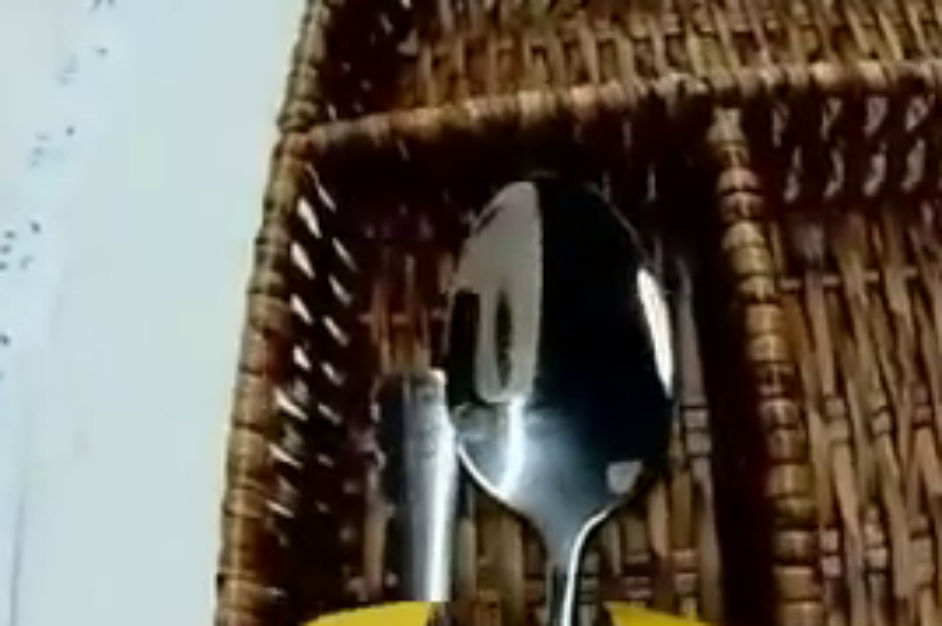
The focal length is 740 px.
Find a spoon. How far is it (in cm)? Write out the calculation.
Location: (562, 330)
Edge pixels: (460, 451), (667, 451)
Size in the image = 667 − 460 = 207 px
True size ≈ 3.3 cm
Distance = focal length × true size / size in the image = 740 × 3.3 / 207 = 11.8 cm
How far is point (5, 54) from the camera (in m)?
0.279
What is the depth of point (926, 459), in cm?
12.6
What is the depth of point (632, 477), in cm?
10.9
